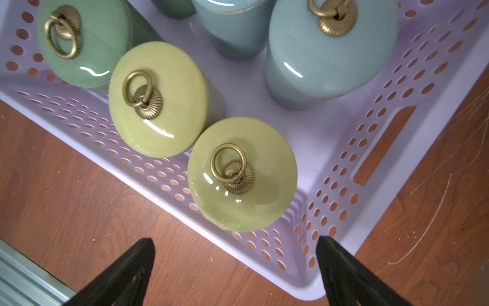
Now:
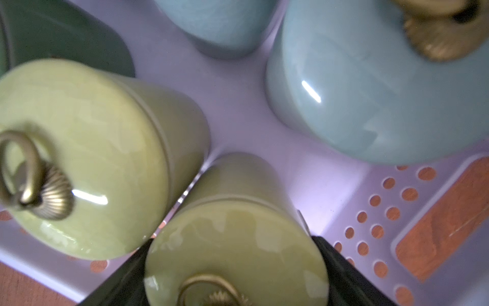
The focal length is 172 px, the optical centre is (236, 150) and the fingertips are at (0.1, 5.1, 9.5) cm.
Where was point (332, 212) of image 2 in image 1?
[316, 172]
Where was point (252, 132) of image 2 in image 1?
[256, 109]
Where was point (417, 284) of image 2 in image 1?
[361, 189]
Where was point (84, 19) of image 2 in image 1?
[150, 29]
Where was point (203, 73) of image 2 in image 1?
[223, 69]
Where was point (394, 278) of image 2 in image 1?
[351, 192]
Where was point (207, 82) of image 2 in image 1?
[226, 75]
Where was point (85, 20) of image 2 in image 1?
[150, 29]
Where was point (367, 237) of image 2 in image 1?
[337, 177]
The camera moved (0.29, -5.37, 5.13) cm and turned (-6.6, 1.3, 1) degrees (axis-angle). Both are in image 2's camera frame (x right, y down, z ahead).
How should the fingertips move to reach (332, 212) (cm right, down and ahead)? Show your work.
Same point in image 1: (316, 172)
Lens distortion: small
Without the rotation = (316, 172) rotated by (6.6, -1.3, -1) degrees = (311, 151)
Parallax in y = 151 - 212 = -61 px
Pixels from centre = 151 - 150 = 1 px
Depth = (focal length × move down - pixels from centre × move ahead) / parallax = (172 × (-5.37) - 1 × 5.13) / (-61) = (-923.64 - 5.13) / (-61) = -928.77 / (-61) = 15.2 cm
Right of the camera ≈ 8.5 cm
Down from the camera ≈ 5.1 cm
Offset = (right, down, depth) - fingertips = (8.5, 5.1, 15.2) - (0.1, 5.1, 9.5) = (8.4, 0.0, 5.7) cm
Between the fingers? no
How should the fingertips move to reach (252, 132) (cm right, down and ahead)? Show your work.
Same point in image 1: (256, 109)
Lens distortion: small
Without the rotation = (256, 109) rotated by (6.6, -1.3, -1) degrees = (252, 87)
Parallax in y = 87 - 132 = -45 px
Pixels from centre = 87 - 150 = -63 px
Depth = (focal length × move down - pixels from centre × move ahead) / parallax = (172 × (-5.37) - (-63) × 5.13) / (-45) = (-923.64 - (-323.19)) / (-45) = -600.45 / (-45) = 13.3 cm
Right of the camera = (x - centre x) × depth / focal length = (252 - 236) × 13.3 / 172 = 1.2 cm
Down from the camera = (y - centre y) × depth / focal length = (132 - 150) × 13.3 / 172 = -1.4 cm
Offset = (right, down, depth) - fingertips = (1.2, -1.4, 13.3) - (0.1, 5.1, 9.5) = (1.1, -6.5, 3.8) cm
Between the fingers? no
